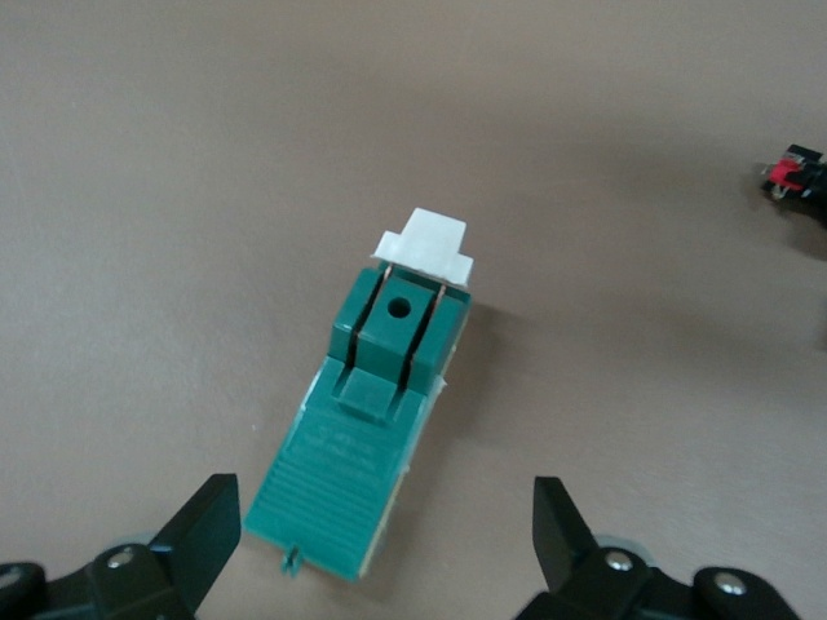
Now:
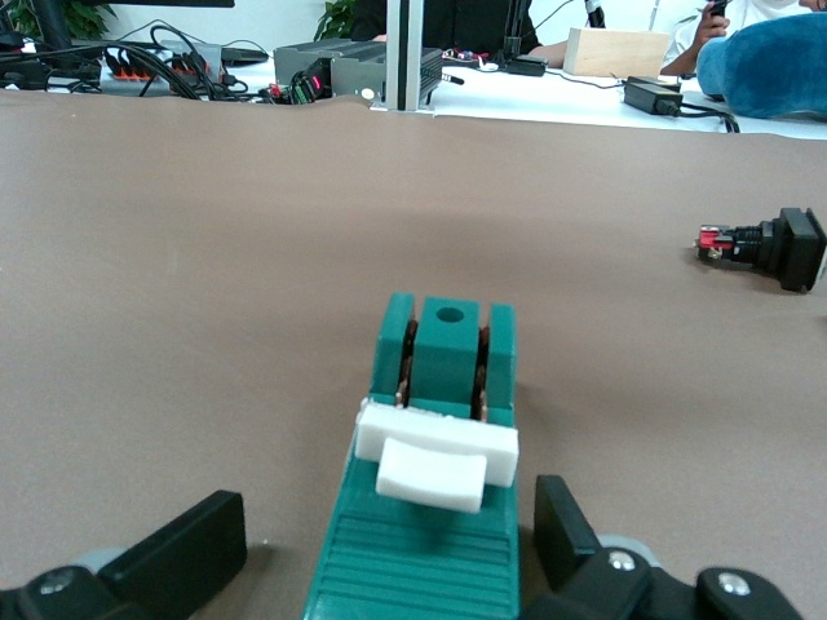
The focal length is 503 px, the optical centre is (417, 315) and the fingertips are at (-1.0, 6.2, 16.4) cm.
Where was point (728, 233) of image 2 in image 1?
[807, 169]
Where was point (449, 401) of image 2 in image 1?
[382, 377]
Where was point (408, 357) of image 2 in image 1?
[354, 344]
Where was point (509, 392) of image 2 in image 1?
[427, 386]
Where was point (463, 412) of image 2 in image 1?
[391, 387]
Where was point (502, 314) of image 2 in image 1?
[443, 313]
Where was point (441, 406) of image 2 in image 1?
[376, 379]
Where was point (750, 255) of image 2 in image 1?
[819, 201]
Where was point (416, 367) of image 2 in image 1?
[359, 353]
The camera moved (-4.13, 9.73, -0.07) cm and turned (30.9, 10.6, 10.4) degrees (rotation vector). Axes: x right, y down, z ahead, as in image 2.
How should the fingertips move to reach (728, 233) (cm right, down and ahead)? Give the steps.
Same point in image 1: (807, 169)
Lens distortion: small
With the camera's turn undone = (807, 169) rotated by (-30.9, -10.6, -10.4) degrees = (660, 395)
Parallax in y = 395 - 233 = 162 px
Pixels from centre = 395 - 315 = 80 px
Depth = (focal length * move down - pixels from centre * move ahead) / parallax = (503 * 9.73 - 80 * (-0.07)) / 162 = (4894.19 - (-5.6)) / 162 = 4899.79 / 162 = 30.2 cm
Right of the camera ≈ 18.9 cm
Down from the camera ≈ -5.0 cm
Offset = (right, down, depth) - fingertips = (18.9, -5.0, 30.2) - (-1.0, 6.2, 16.4) = (19.9, -11.2, 13.8) cm
If I closed now, would that point be between the fingertips? no
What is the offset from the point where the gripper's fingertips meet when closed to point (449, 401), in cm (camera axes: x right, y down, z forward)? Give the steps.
Same point in image 1: (382, 377)
Lens distortion: small
With the camera's turn undone = (382, 377) rotated by (-30.9, -10.6, -10.4) degrees = (307, 733)
Parallax in y = 733 - 401 = 332 px
Pixels from centre = 733 - 315 = 418 px
Depth = (focal length * move down - pixels from centre * move ahead) / parallax = (503 * 9.73 - 418 * (-0.07)) / 332 = (4894.19 - (-29.26)) / 332 = 4923.45 / 332 = 14.8 cm
Right of the camera = (x - centre x) * depth / focal length = (449 - 417) * 14.8 / 503 = 0.9 cm
Down from the camera = (y - centre y) * depth / focal length = (401 - 315) * 14.8 / 503 = 2.5 cm
Offset = (right, down, depth) - fingertips = (0.9, 2.5, 14.8) - (-1.0, 6.2, 16.4) = (1.9, -3.7, -1.6) cm
If I closed now, would that point be between the fingertips? no
